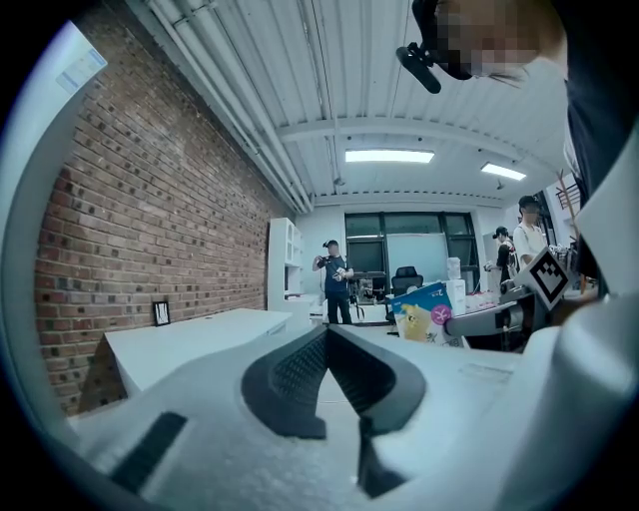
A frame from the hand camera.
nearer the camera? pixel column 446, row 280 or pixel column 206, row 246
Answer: It looks like pixel column 206, row 246 is nearer.
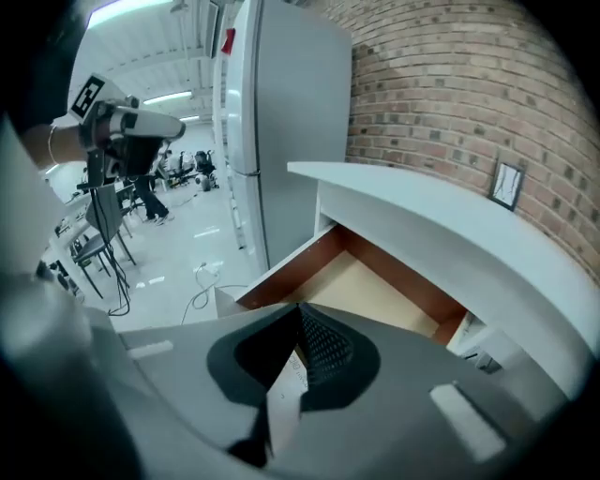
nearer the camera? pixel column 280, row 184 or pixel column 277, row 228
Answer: It looks like pixel column 280, row 184 is nearer.
